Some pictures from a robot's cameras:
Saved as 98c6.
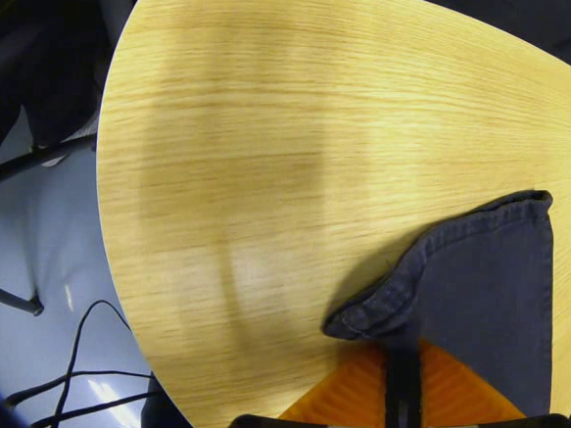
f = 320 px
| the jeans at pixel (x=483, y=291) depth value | 16.0 cm. |
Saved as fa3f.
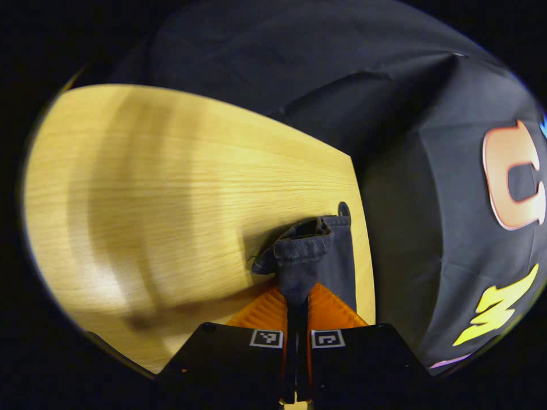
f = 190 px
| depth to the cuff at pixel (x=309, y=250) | 13.0 cm. |
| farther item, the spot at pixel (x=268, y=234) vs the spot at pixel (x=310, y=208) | The spot at pixel (x=310, y=208). |
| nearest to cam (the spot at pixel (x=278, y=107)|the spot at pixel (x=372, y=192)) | The spot at pixel (x=372, y=192). |
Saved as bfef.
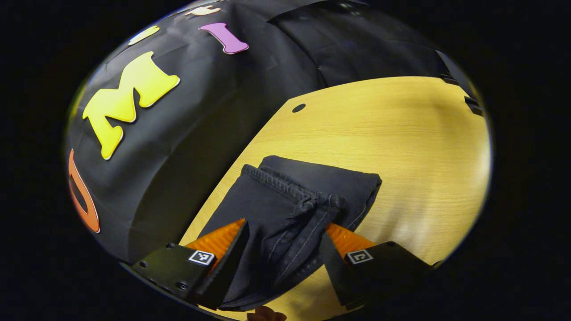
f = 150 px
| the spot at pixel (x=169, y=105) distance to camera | 29.7 cm. |
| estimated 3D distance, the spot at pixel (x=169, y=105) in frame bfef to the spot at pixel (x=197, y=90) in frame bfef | 11.2 cm. |
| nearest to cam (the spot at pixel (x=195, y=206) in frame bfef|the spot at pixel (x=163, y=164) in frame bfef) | The spot at pixel (x=163, y=164) in frame bfef. |
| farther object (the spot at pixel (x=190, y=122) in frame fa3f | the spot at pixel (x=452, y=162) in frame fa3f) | The spot at pixel (x=452, y=162) in frame fa3f. |
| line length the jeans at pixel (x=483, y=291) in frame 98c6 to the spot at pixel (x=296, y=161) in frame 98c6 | 14.3 cm. |
